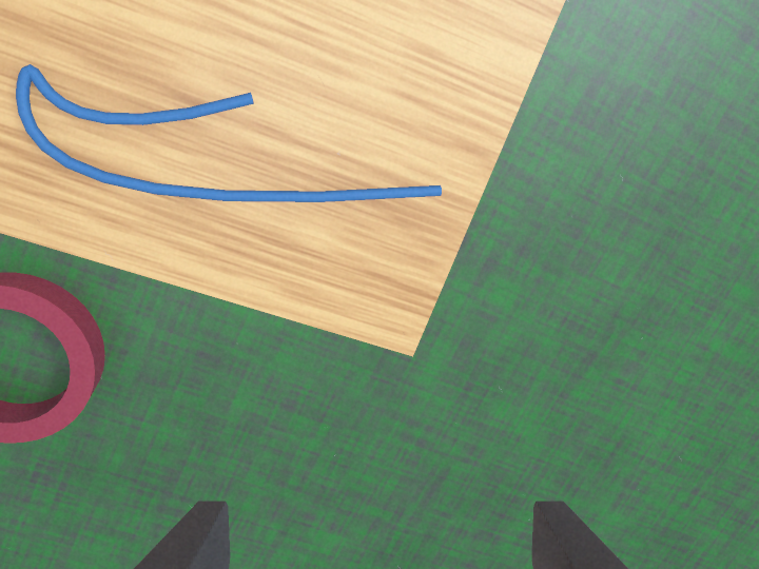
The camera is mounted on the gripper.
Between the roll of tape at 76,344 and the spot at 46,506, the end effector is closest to the roll of tape.
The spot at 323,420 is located 337 mm from the end effector's fingertips.
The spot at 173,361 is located 331 mm from the end effector's fingertips.
